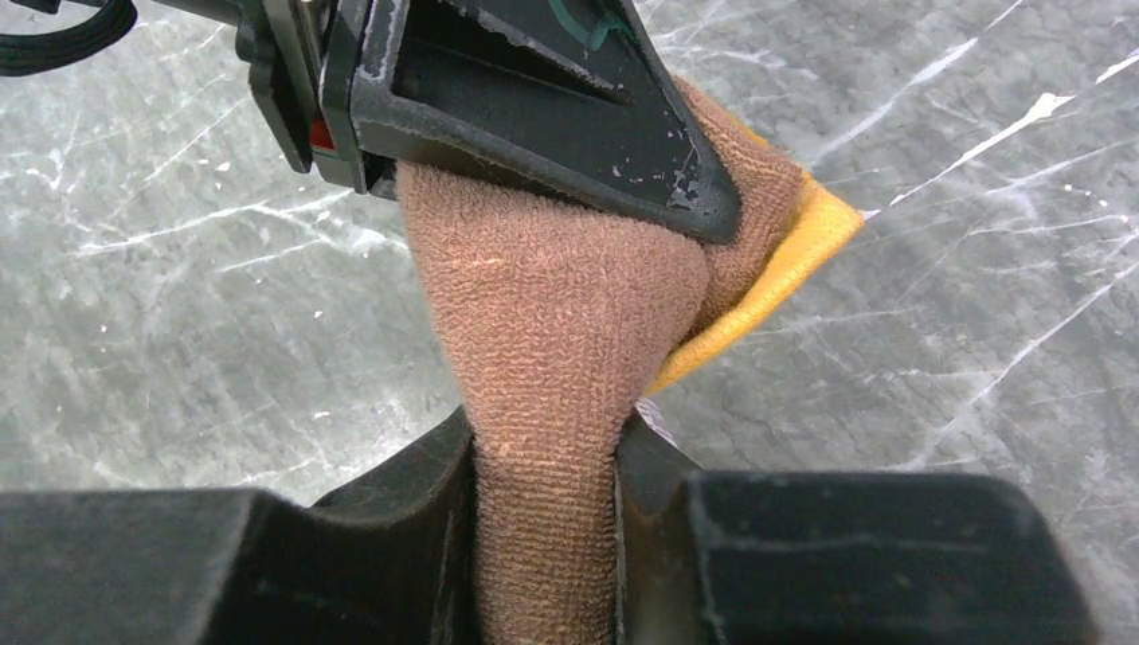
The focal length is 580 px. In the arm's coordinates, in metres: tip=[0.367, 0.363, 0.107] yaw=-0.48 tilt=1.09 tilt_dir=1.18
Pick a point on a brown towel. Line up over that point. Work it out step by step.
Brown towel: pixel (571, 289)
Where the gripper would land: (557, 392)
Gap right in the picture ~ 0.014 m
Gap up in the picture ~ 0.013 m
Picture right, in the arm's axes = (cos(yaw), sin(yaw)) = (cos(-0.48), sin(-0.48)) = (0.887, -0.462)
Picture up, in the arm's axes = (-sin(yaw), cos(yaw)) = (0.462, 0.887)
Move = gap right * picture right + gap up * picture up = 0.014 * (0.887, -0.462) + 0.013 * (0.462, 0.887) = (0.018, 0.005) m
Goal = tip + move = (0.367, 0.363) + (0.018, 0.005) = (0.385, 0.368) m
Distance to move = sqrt(0.018**2 + 0.005**2) = 0.019 m
Already lined up (within 0.02 m)? 0.019 < 0.02, so yes
